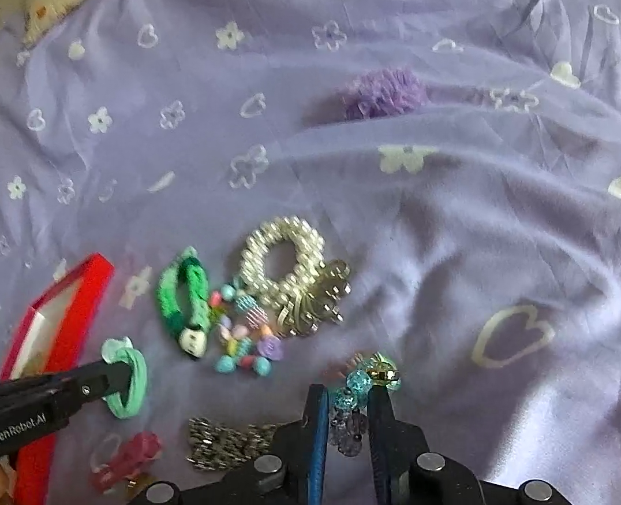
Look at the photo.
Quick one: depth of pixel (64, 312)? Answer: 350 millimetres
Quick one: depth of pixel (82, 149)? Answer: 492 millimetres
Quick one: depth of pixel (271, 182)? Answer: 281 millimetres
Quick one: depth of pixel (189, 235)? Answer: 290 millimetres
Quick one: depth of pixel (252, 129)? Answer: 379 millimetres
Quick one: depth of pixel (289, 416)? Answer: 149 millimetres
